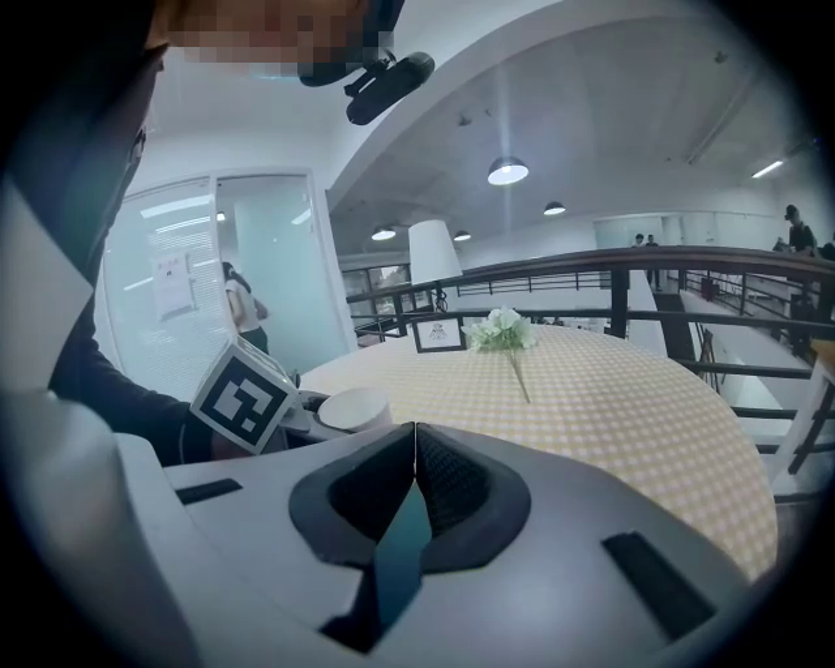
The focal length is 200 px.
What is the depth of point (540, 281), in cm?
476.3
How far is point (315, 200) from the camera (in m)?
1.624
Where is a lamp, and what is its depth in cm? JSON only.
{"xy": [433, 258], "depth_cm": 52.7}
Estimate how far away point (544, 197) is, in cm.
348.0
